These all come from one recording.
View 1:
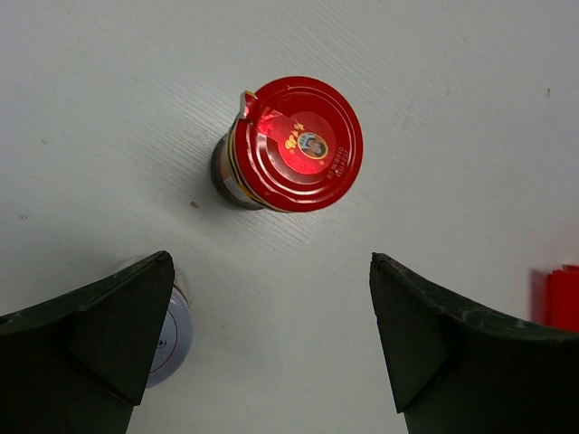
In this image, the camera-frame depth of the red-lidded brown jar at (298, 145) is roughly 6.6 inches.
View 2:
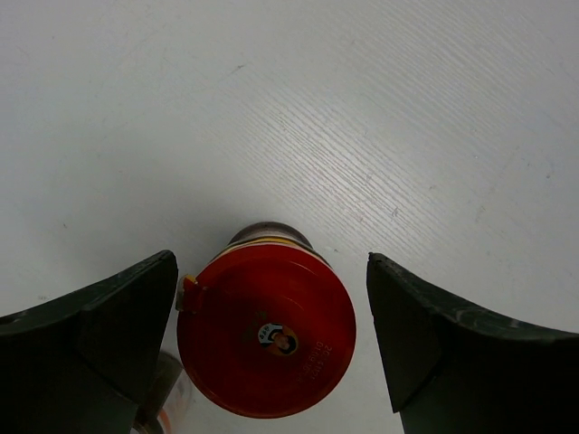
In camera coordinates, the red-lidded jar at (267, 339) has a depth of 5.0 inches.
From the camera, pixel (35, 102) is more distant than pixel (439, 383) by 6.7 inches.
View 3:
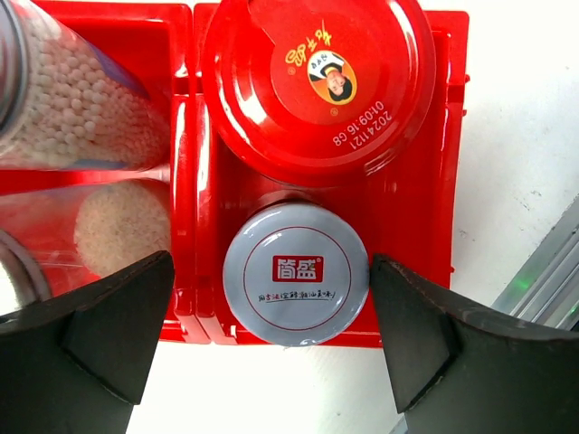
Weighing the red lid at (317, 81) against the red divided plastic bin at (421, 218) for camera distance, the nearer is the red lid.
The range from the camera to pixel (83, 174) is 9.1 inches.
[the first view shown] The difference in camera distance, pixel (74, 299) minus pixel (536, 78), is -11.7 inches.
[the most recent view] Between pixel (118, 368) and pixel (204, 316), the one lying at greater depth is pixel (204, 316).
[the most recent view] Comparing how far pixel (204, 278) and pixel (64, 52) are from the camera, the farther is pixel (204, 278).
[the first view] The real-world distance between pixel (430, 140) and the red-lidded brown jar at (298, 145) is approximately 9.2 inches.
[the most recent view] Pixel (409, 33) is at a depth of 3.8 inches.
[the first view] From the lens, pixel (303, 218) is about 12.4 inches away.
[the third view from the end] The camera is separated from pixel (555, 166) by 15.9 inches.
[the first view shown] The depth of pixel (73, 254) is 10.3 inches.
